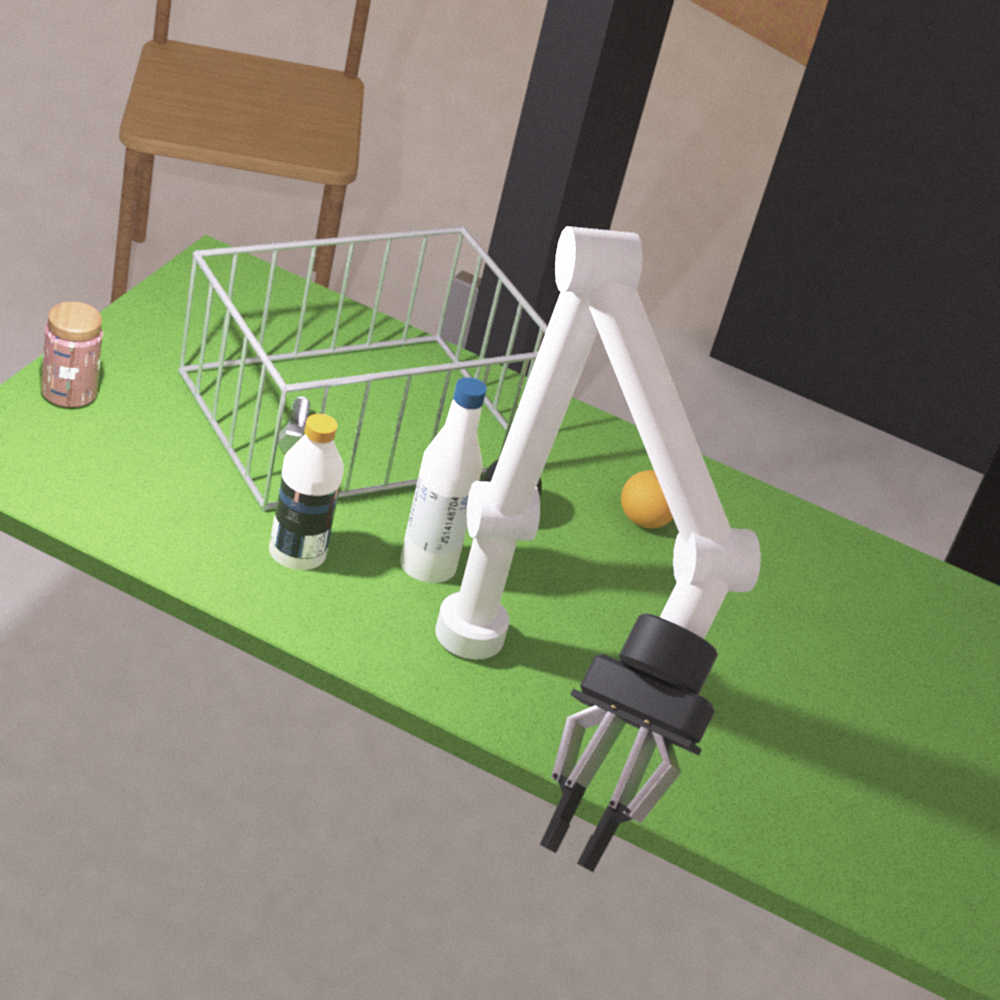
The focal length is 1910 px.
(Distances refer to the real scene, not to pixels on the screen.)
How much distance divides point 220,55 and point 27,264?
1.914 feet

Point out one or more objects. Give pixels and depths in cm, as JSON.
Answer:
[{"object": "bottle", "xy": [307, 497], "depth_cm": 189.0}]

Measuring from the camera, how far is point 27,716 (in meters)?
2.944

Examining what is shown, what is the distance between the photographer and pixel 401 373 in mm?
1971

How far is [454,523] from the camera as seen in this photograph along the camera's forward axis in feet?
6.332

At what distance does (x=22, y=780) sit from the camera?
2.844m

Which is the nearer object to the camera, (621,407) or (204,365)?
(204,365)

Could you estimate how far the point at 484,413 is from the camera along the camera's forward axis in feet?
7.313

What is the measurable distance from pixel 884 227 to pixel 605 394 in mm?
655

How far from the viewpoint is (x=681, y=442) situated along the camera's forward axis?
1578mm

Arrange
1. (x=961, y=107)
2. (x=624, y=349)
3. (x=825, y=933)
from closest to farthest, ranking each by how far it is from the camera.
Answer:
(x=624, y=349) < (x=825, y=933) < (x=961, y=107)

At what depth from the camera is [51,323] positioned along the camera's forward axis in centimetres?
201.6

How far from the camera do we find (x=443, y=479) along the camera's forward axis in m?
1.893

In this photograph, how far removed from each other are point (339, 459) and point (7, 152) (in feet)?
8.511

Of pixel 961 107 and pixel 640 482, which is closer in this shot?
pixel 640 482

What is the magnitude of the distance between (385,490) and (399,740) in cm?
107.3

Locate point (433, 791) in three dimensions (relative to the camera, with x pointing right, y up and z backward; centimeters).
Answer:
(-10.4, -45.8, -299.9)

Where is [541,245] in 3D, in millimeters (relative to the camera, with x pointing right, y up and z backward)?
(70, 428, -3215)
